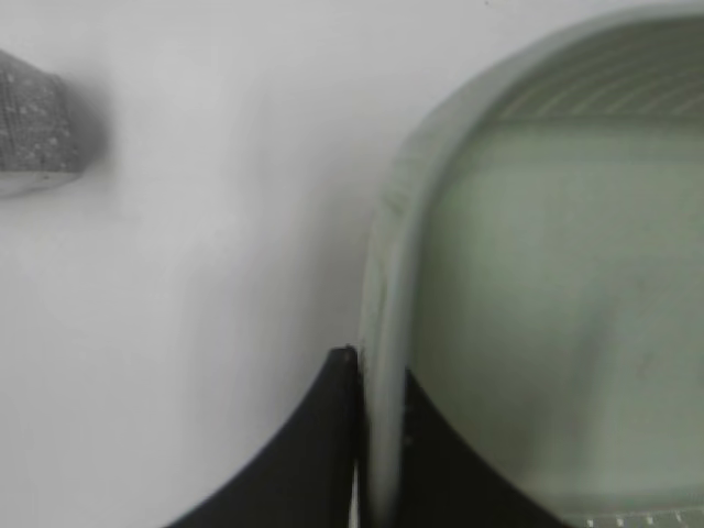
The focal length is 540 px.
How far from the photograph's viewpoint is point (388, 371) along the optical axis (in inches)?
4.18

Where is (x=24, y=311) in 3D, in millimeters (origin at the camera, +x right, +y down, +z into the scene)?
(-131, 25, 216)

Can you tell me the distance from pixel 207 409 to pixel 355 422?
0.153 m

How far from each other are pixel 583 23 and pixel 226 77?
15.0 centimetres

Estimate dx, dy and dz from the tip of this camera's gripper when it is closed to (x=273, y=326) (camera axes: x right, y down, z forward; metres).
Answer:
(-0.037, 0.001, 0.111)

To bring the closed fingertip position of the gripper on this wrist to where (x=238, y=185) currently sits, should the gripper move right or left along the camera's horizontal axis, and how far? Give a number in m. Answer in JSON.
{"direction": "left", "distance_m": 0.050}

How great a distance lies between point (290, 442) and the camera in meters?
0.081

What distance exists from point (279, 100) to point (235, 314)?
0.090 metres

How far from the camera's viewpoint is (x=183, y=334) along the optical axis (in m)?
0.227

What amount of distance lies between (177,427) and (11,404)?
6.6 centimetres

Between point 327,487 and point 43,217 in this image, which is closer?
point 327,487

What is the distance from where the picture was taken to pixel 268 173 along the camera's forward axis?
0.223m

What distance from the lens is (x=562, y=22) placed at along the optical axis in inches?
9.10

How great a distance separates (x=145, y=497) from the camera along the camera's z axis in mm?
233

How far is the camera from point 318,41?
21.8 centimetres

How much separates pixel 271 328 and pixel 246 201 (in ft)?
0.180

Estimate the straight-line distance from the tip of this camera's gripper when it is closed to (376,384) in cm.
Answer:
2.1

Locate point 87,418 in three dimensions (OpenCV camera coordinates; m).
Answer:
(-0.111, 0.070, 0.225)

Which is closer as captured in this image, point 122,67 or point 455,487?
point 455,487

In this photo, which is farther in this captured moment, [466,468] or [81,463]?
[81,463]

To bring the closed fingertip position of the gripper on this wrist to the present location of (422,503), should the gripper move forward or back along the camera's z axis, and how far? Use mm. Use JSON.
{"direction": "back", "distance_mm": 55}

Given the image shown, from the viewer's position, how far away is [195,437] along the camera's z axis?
9.18 inches

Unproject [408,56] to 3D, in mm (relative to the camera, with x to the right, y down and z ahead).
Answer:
(22, -80, 224)

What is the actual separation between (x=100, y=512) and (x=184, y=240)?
0.400 feet

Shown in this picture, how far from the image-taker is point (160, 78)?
0.695ft
